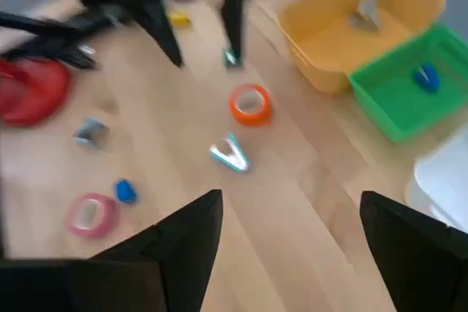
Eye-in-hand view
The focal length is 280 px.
Sideways distance, fingertips to the metal remover at (x=230, y=155), in centimetres? Roughly is fine.

Left 7 centimeters

The distance from the gripper fingertips to the orange roll at (x=250, y=103) is what, in centimetres? Roughly is fine.

35 centimeters

What is the remaining forward travel for the fingers to reach the metal remover at (x=230, y=155), in centimetres? Roughly is fine.

30 centimeters

